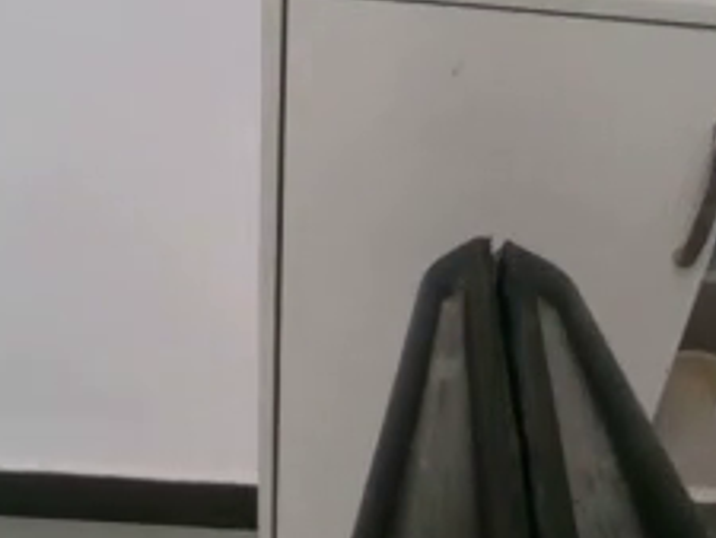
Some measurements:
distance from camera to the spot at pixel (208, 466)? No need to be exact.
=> 1.05 m.
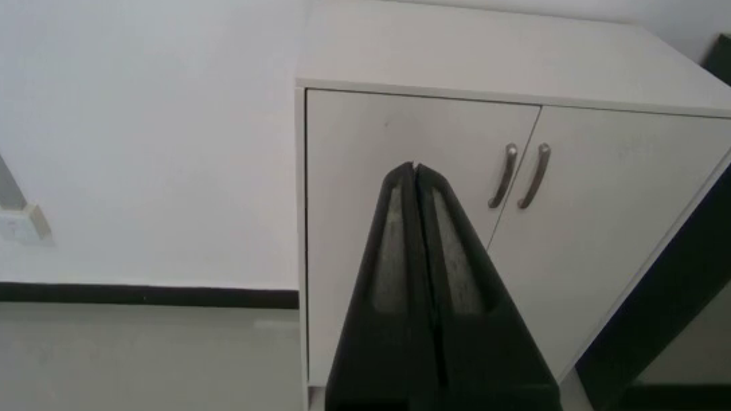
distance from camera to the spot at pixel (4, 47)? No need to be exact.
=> 0.65 m.
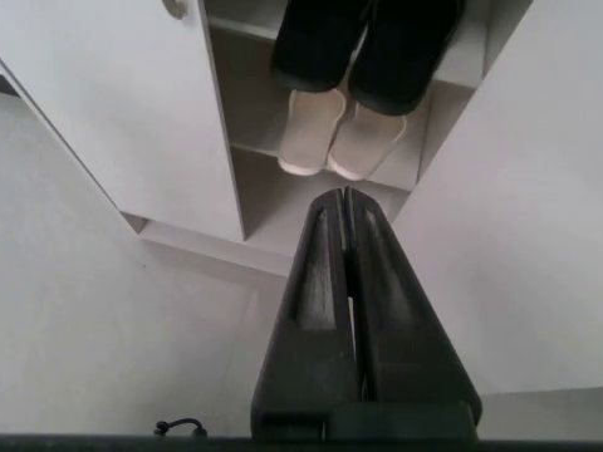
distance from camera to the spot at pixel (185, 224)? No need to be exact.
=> 0.88 m.
